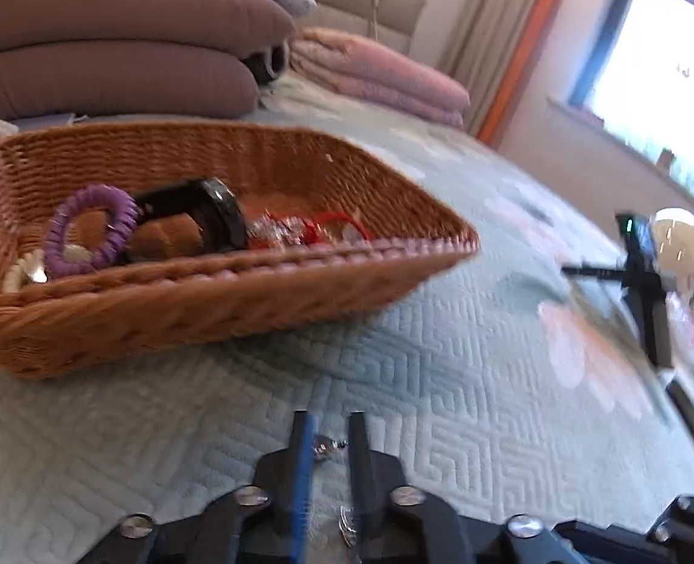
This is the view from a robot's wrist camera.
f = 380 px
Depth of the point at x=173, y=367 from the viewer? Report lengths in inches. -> Estimated at 5.9 inches.
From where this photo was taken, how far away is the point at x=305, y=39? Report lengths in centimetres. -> About 128.8 centimetres from the camera.
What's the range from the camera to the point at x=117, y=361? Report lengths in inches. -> The depth is 5.6 inches.
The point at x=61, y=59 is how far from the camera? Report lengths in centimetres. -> 30.4 centimetres or so.
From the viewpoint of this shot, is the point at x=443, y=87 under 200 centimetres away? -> yes
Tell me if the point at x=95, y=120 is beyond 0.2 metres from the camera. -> yes
